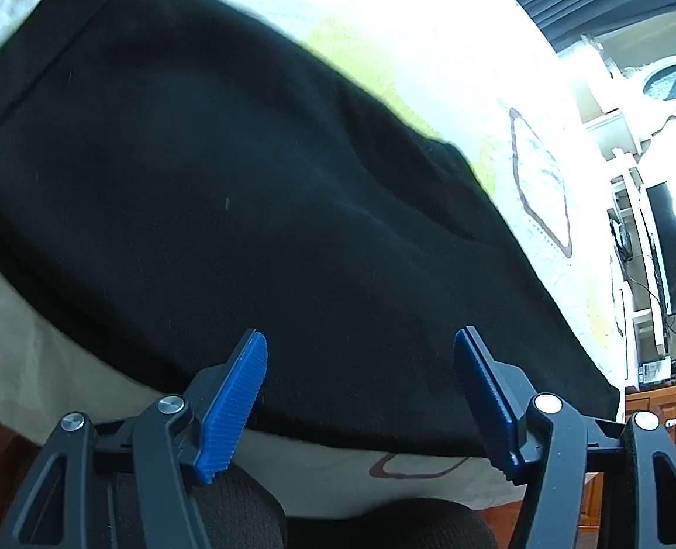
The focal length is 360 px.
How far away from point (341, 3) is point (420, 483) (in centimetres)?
41.3

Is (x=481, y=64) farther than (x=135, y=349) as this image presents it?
Yes

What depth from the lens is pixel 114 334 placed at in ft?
0.358

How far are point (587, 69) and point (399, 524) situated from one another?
116.91 inches

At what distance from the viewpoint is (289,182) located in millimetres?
162

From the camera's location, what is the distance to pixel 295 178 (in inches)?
6.46

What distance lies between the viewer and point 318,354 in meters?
0.157

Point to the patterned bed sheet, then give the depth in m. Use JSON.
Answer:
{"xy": [420, 10], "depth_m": 0.346}

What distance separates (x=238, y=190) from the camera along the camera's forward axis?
14.6 cm

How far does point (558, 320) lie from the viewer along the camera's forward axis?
1.068ft

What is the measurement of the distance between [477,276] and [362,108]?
0.467ft

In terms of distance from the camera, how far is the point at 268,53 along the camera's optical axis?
16.0cm

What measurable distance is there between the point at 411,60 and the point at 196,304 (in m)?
0.296

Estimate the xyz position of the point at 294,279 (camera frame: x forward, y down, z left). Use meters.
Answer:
(0.156, 0.002, 0.019)

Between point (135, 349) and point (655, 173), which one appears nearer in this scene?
point (135, 349)

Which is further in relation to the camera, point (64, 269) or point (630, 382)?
point (630, 382)

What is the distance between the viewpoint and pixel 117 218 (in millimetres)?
113

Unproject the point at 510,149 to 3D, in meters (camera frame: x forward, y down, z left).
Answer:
(0.396, -0.155, -0.216)
